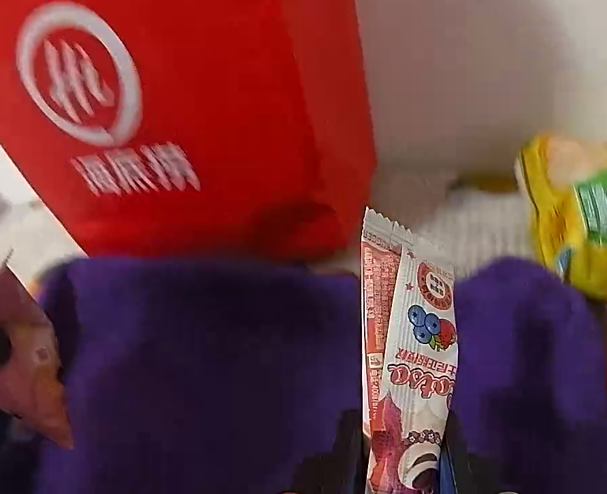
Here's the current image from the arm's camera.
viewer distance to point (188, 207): 23.3 cm
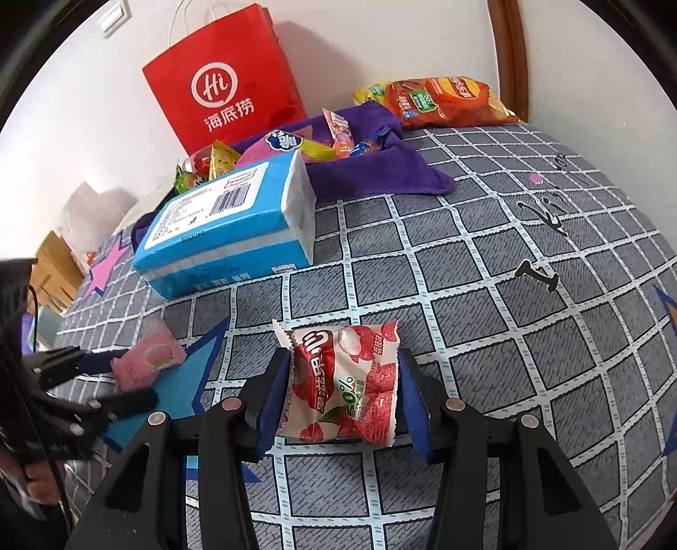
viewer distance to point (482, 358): 11.1 cm
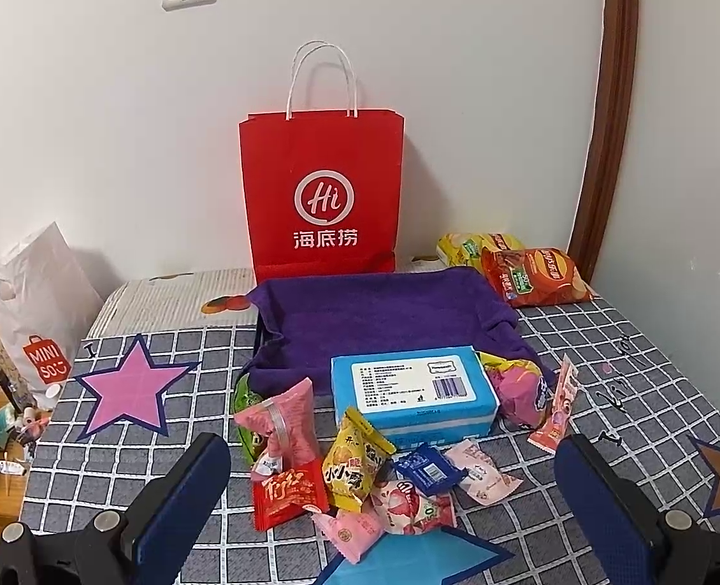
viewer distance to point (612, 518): 6.4 cm
